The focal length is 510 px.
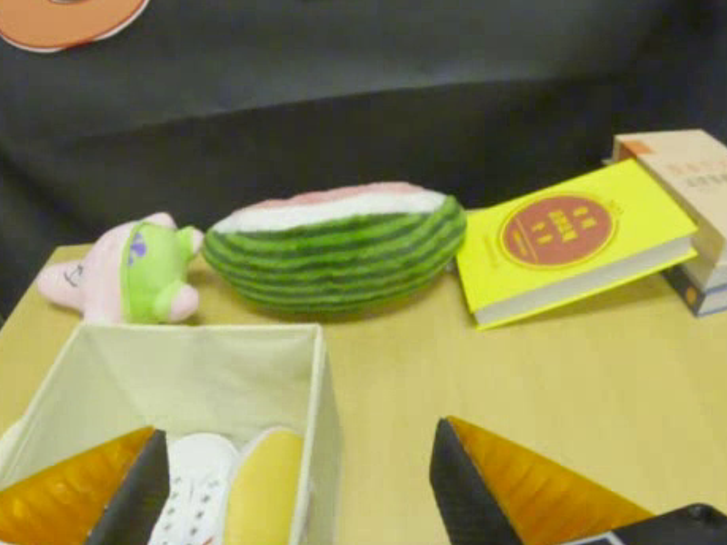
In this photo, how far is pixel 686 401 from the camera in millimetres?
424

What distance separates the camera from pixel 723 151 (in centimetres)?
62.2

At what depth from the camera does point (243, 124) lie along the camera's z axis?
0.684 m

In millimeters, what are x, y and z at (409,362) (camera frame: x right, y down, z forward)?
(49, 107, 523)

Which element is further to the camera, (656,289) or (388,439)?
(656,289)

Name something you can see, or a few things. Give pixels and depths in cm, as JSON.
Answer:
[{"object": "open cream fabric storage box", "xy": [282, 360], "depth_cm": 34.5}, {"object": "red circle", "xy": [570, 238], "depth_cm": 55.6}, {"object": "green striped watermelon-slice cushion", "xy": [338, 246], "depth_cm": 49.6}, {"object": "pale wooden table", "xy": [662, 400], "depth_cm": 43.4}]

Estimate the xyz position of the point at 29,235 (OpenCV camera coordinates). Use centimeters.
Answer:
(-60.1, -6.7, 78.0)

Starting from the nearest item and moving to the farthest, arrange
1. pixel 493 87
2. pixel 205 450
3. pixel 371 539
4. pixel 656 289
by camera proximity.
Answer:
pixel 371 539
pixel 205 450
pixel 656 289
pixel 493 87

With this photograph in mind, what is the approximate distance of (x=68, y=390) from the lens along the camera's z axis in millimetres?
311

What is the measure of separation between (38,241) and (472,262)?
0.743 meters

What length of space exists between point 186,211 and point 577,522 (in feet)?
2.523

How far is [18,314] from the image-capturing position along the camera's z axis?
0.620m

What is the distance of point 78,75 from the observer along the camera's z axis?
1.987ft

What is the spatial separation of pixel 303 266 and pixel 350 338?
0.117m

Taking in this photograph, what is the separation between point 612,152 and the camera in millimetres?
764

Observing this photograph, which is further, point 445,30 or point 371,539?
point 445,30

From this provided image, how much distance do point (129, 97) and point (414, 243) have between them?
1.567 ft

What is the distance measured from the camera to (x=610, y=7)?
60.2 centimetres
